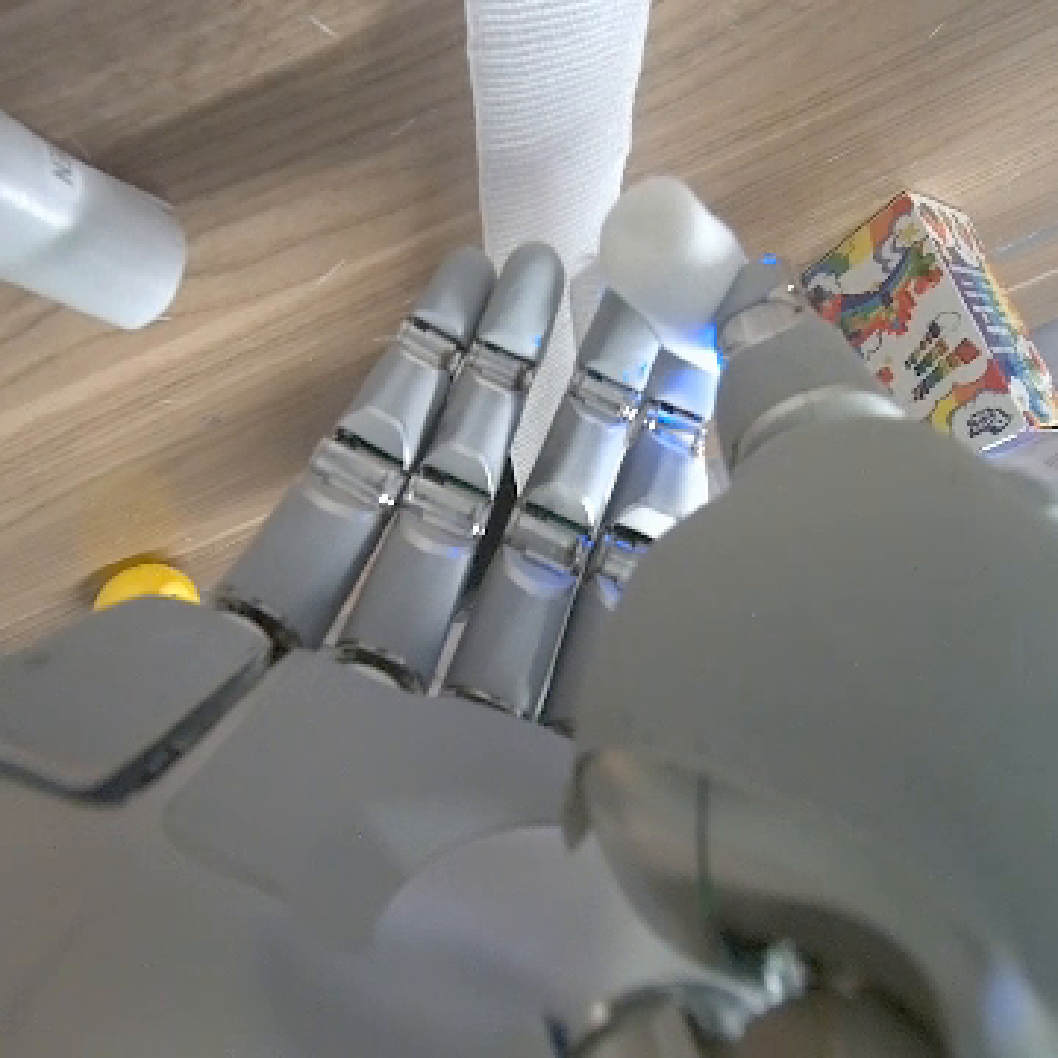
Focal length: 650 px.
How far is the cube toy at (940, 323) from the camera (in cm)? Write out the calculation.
True size: about 12.7 cm
Opposite edges: (861, 227), (1031, 433)
Apparent size = sqrt((1031 - 861)^2 + (433 - 227)^2) = 267 px
Depth = focal length * true size / apparent size = 650 * 12.7 / 267 = 30.9 cm
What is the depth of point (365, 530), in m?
0.102
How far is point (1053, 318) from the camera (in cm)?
70.9
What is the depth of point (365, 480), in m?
0.104
